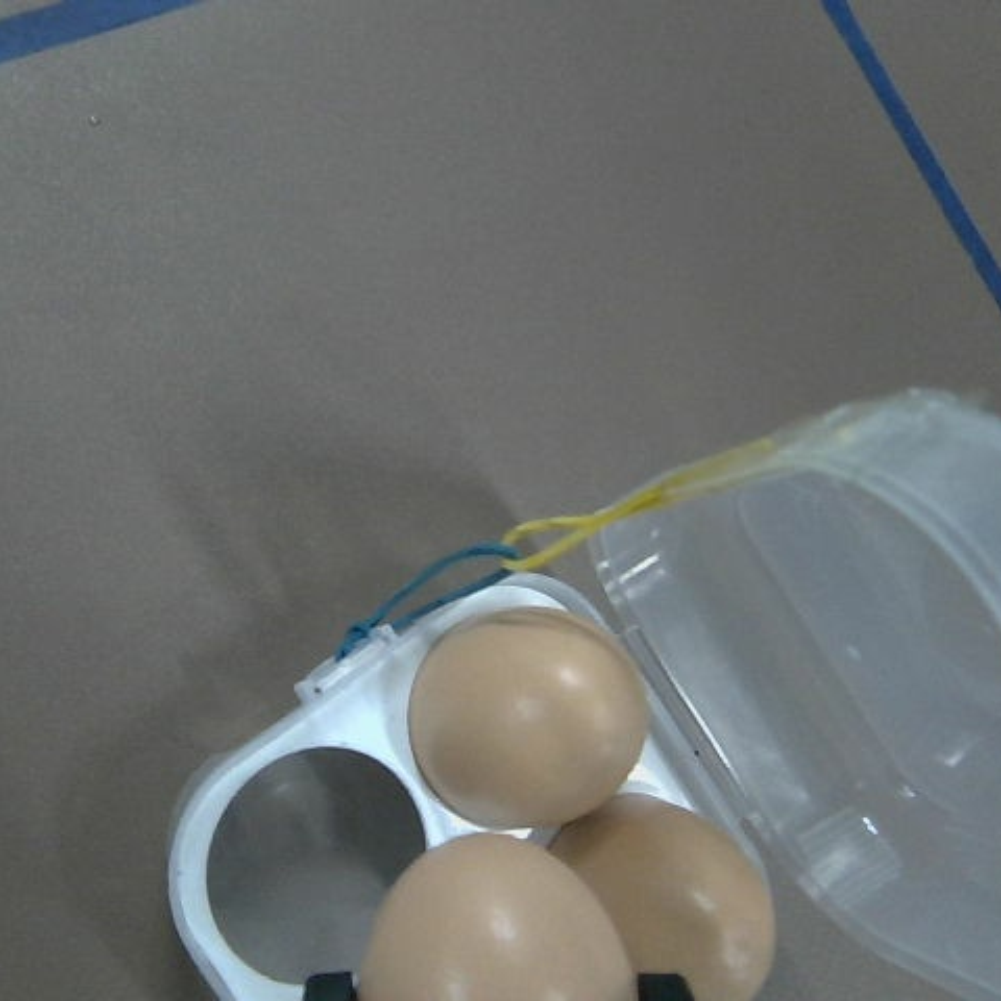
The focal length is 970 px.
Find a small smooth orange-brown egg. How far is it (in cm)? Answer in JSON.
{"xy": [484, 922], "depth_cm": 13.8}
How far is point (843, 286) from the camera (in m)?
0.29
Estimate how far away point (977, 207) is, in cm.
32.3
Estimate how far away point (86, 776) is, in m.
0.20
